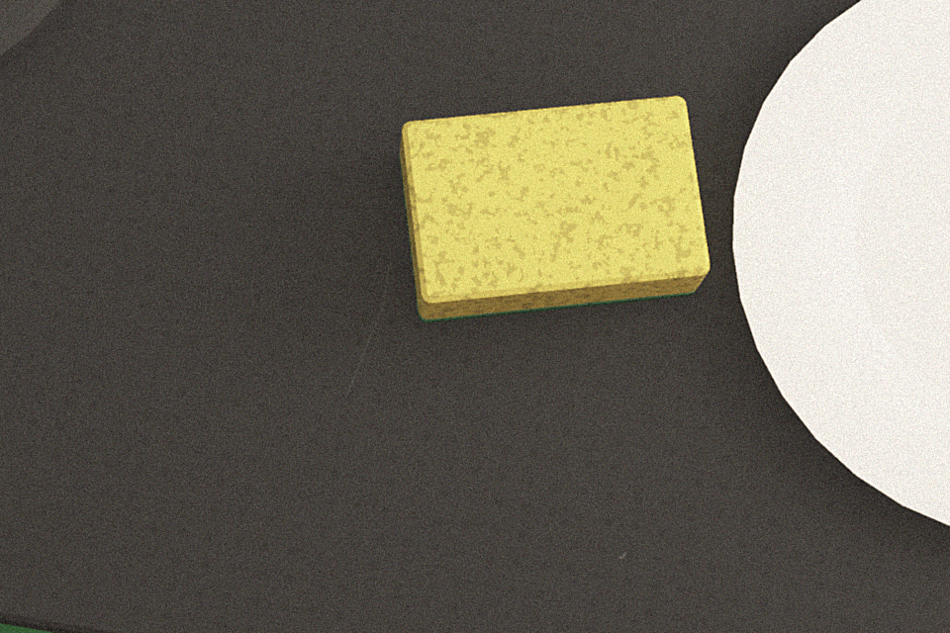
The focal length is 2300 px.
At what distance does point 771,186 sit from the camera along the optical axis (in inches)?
35.82

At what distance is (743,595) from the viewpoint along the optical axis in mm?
885

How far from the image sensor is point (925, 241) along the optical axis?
918 mm

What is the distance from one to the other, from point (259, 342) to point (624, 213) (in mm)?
150

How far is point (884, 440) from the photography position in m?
0.890

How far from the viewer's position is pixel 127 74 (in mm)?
916

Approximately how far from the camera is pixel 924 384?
2.966 feet

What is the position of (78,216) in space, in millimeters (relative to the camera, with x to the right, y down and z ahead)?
(-155, -39, 902)

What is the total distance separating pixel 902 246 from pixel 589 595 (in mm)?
188

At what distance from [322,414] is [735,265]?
0.175 m

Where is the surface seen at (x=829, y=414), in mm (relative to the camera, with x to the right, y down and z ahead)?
(137, 38, 890)

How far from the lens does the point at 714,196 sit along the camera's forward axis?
92.1cm

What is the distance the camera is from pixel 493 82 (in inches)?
36.44

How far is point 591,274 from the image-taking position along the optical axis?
2.859 ft

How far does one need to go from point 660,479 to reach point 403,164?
0.518 ft

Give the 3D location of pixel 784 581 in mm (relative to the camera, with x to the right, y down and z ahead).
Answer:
(119, 102, 887)

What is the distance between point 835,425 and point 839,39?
0.519ft

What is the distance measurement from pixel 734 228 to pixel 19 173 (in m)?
0.282
